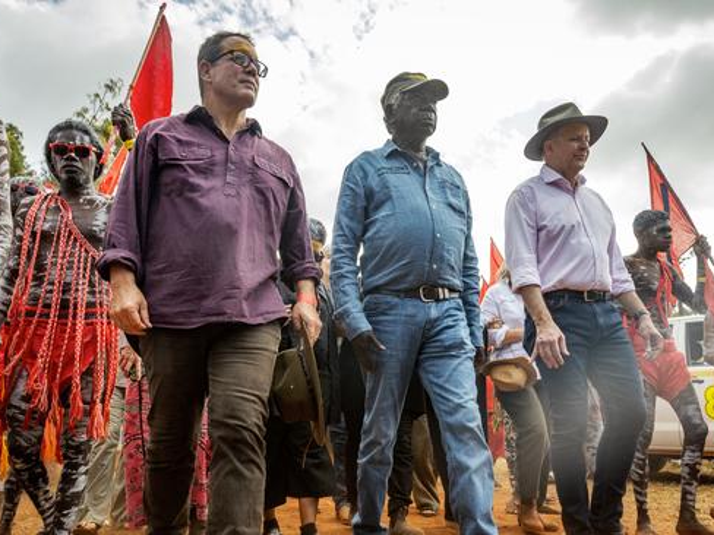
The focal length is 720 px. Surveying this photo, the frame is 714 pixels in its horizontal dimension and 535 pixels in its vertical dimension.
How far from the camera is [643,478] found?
16.9 feet

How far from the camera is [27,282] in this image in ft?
13.5

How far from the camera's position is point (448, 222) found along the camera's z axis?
378 cm

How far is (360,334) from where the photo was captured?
137 inches

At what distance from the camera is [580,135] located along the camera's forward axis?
4.11m

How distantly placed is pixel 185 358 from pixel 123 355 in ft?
5.53

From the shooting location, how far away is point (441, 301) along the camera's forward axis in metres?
3.59

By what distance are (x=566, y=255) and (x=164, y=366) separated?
2.20m

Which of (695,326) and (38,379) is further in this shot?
(695,326)

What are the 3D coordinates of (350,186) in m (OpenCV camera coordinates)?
(-0.04, -0.44, 3.91)

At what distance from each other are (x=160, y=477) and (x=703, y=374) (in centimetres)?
818

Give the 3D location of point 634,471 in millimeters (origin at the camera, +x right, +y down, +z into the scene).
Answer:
(1993, 1467, 5199)

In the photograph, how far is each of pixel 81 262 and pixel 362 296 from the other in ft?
5.41

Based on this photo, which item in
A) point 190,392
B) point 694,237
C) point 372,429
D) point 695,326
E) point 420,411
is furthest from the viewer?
point 695,326

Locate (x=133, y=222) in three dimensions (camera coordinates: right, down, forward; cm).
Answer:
(-85, -17, 276)

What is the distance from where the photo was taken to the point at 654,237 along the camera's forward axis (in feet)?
19.2

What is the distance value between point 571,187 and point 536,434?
2032 millimetres

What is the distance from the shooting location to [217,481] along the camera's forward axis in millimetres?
2412

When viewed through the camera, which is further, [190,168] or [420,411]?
[420,411]

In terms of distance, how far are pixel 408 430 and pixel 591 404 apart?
12.6ft

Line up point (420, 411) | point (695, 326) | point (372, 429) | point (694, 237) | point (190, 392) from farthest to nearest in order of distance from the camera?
1. point (695, 326)
2. point (694, 237)
3. point (420, 411)
4. point (372, 429)
5. point (190, 392)

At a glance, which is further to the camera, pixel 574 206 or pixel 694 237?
pixel 694 237

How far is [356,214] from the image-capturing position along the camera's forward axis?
3.86 meters
